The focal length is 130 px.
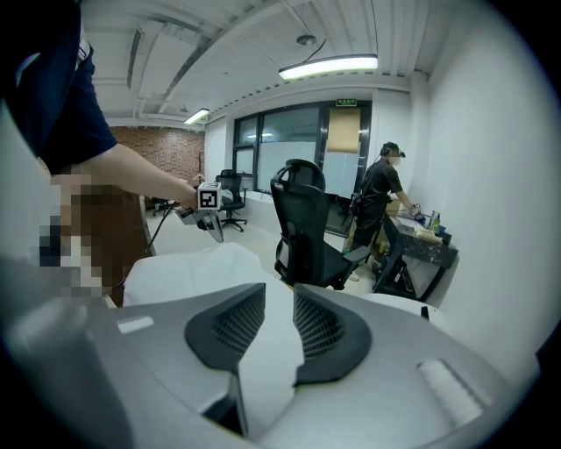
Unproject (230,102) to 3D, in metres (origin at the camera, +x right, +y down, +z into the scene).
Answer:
(-1.295, -3.050, 2.636)

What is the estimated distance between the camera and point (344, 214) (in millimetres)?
2561

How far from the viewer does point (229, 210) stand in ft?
7.45

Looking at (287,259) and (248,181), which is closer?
(287,259)

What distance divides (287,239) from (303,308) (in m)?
0.67

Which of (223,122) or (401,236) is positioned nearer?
(401,236)

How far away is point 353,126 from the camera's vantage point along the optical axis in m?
1.92

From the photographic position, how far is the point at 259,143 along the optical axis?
315.4 cm

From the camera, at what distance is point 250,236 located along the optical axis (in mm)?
2315

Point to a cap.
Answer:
[391, 148]

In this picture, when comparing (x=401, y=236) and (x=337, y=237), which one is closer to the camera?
(x=401, y=236)

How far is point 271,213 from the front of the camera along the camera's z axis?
2.43 meters

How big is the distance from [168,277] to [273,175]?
3.20 meters

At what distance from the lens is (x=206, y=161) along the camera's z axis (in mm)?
4067

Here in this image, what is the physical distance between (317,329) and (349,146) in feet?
8.99

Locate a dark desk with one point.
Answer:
[425,245]

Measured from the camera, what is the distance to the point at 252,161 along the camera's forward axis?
3.36 m

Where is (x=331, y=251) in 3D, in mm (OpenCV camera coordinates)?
(431, 267, 1069)

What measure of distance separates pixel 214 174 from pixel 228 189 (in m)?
2.05
